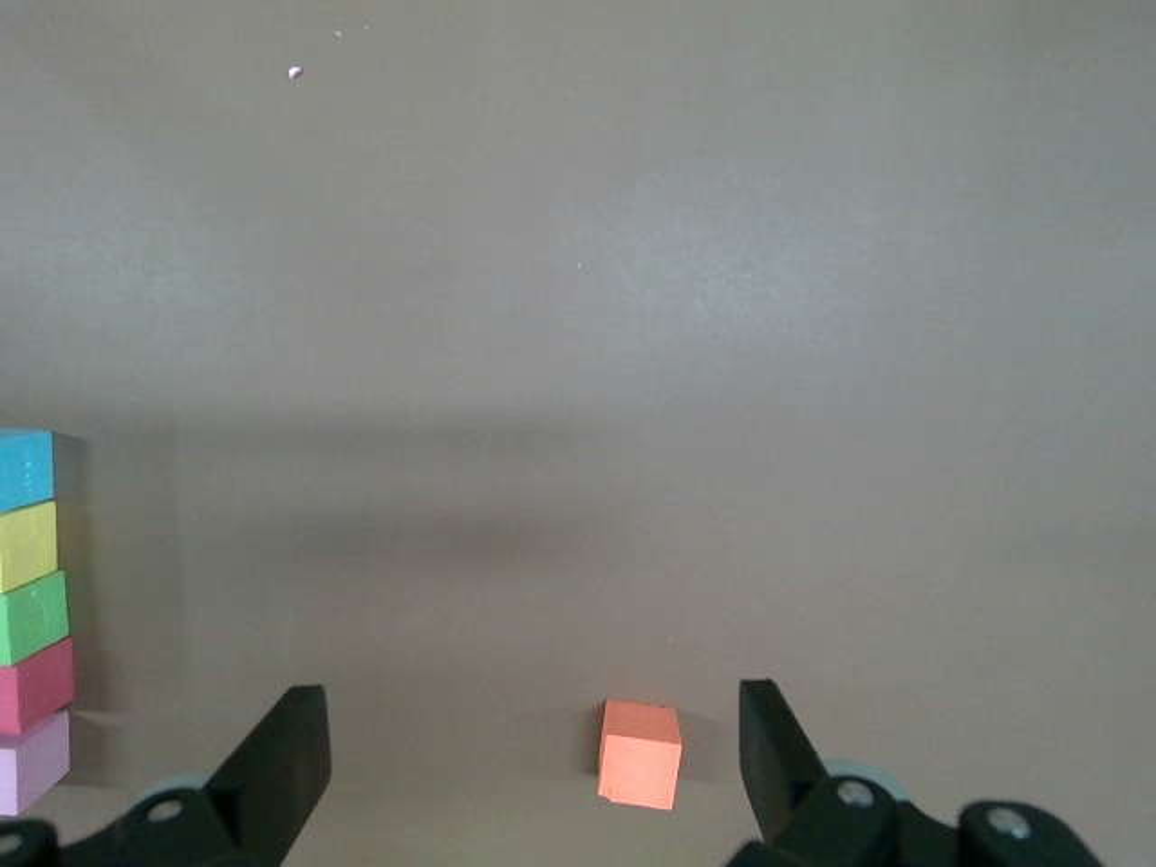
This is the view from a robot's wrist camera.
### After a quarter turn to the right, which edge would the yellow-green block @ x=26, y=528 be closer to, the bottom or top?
Top

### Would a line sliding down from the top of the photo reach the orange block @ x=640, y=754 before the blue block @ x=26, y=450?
No

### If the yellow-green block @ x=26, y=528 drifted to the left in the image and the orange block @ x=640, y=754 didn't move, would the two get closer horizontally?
No

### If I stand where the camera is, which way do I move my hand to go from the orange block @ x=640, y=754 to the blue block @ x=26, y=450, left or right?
Left

